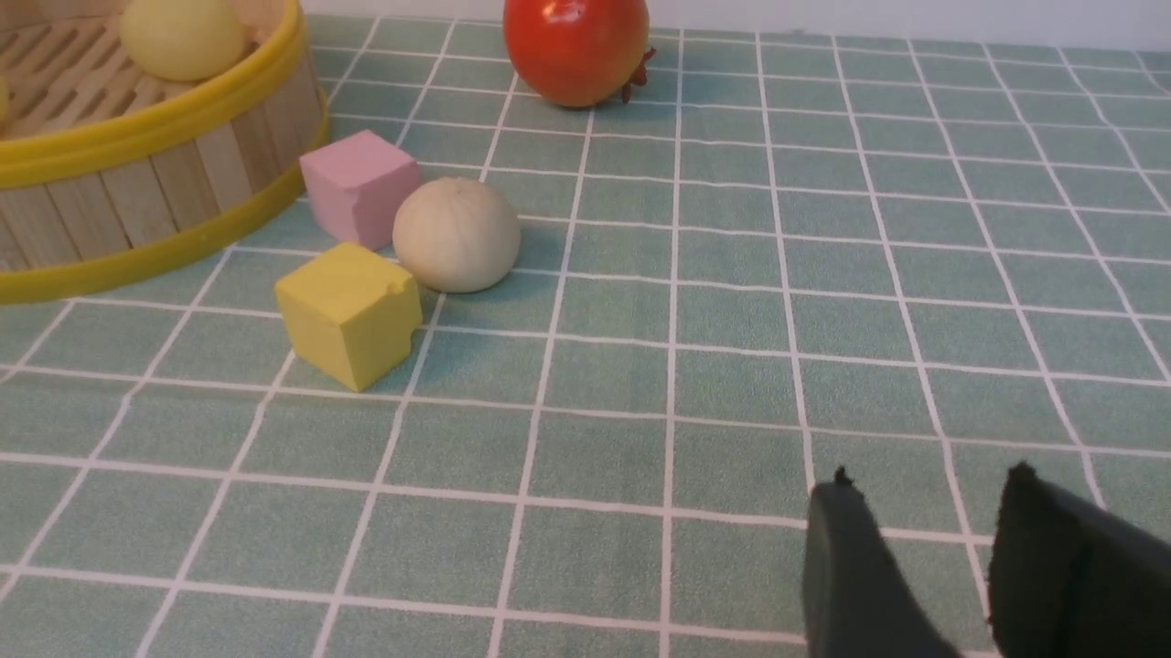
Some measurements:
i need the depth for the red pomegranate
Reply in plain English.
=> From the viewpoint of this photo, the red pomegranate is 42.3 cm away.
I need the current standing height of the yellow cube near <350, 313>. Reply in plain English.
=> The yellow cube near <350, 313> stands 3.6 cm high.
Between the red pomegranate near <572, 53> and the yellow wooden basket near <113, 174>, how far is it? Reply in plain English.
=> The distance separating the yellow wooden basket near <113, 174> and the red pomegranate near <572, 53> is roughly 21.7 cm.
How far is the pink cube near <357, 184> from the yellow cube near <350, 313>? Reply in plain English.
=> The direct distance between the pink cube near <357, 184> and the yellow cube near <350, 313> works out to 8.2 cm.
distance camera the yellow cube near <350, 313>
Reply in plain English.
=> The distance between the lens and the yellow cube near <350, 313> is 28.8 cm.
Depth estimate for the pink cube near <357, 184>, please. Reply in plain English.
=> Relative to the camera, the pink cube near <357, 184> sits at a depth of 34.6 cm.
